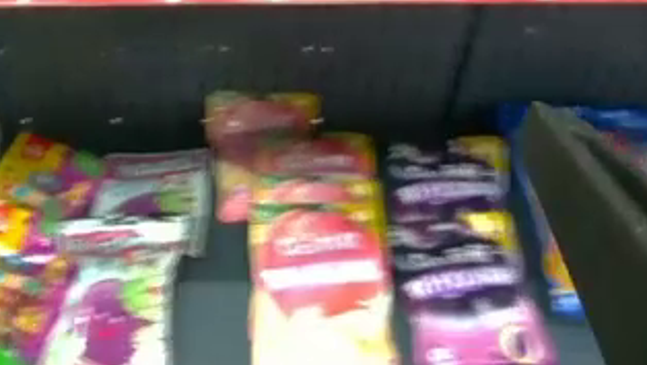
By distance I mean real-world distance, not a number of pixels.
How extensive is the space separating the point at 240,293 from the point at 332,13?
267 mm

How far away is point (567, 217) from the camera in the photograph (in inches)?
4.68

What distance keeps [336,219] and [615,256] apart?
50.0 cm

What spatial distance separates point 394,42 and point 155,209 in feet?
0.91

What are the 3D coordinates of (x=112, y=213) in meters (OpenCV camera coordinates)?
(-0.198, 0.030, 0.616)

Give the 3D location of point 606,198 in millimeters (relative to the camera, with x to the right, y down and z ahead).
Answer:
(40, 2, 107)

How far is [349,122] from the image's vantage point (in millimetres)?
726

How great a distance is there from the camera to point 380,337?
56.8cm

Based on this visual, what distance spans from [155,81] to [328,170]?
191 millimetres

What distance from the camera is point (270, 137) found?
69.3 centimetres

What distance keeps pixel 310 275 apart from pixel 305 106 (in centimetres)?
19.8

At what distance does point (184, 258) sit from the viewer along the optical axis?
60.1 cm

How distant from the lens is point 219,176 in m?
0.67

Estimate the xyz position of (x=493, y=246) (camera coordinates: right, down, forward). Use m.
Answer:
(0.146, 0.056, 0.637)

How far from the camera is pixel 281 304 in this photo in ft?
1.86

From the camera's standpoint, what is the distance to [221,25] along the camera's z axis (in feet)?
2.04

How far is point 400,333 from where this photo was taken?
1.900 ft

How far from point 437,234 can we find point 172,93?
0.29 metres
